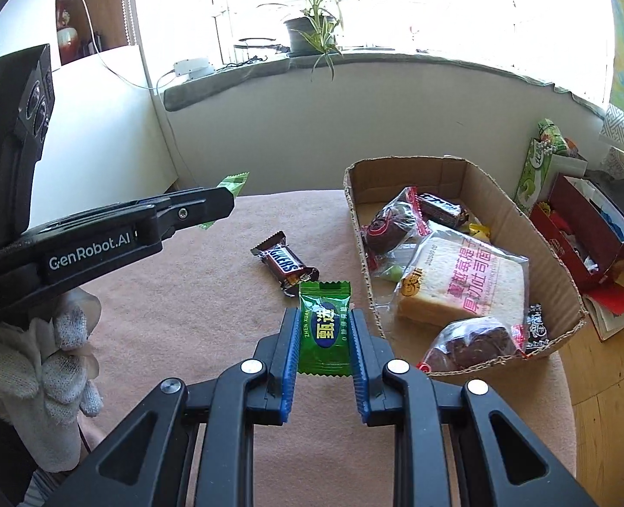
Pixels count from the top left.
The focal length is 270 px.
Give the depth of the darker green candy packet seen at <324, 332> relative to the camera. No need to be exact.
11 cm
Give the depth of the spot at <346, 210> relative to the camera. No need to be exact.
34 cm
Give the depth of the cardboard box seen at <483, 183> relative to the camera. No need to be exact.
27 cm
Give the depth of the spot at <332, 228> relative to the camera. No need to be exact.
32 cm
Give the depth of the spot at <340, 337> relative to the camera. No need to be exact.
11 cm
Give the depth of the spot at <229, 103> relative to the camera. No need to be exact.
64 cm
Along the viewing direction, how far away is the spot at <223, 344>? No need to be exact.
22 cm
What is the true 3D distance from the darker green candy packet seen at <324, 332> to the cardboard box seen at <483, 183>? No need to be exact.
28 cm
